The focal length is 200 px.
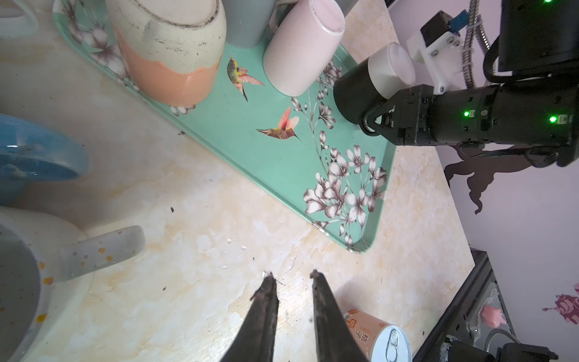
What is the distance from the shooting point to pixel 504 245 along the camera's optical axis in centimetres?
52.3

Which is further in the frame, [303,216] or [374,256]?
[374,256]

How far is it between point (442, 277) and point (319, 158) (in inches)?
14.78

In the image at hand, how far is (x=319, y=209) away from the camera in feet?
0.976

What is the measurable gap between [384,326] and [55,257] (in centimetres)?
30.2

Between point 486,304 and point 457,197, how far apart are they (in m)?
0.246

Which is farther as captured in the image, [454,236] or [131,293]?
[454,236]

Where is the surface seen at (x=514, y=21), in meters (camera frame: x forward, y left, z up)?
(0.165, -0.183, 0.116)

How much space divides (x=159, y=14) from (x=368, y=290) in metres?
0.393

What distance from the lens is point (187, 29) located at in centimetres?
15.2

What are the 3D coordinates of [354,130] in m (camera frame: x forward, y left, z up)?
(0.371, -0.113, 0.072)

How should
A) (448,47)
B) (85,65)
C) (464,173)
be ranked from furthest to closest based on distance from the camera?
1. (464,173)
2. (448,47)
3. (85,65)

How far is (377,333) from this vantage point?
0.775 ft

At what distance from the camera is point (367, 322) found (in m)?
0.257

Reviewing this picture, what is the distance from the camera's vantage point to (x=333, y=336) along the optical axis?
0.062 metres

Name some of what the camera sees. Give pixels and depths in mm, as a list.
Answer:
- can (380, 341): 233 mm

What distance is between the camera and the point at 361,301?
0.308m

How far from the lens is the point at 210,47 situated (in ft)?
0.561
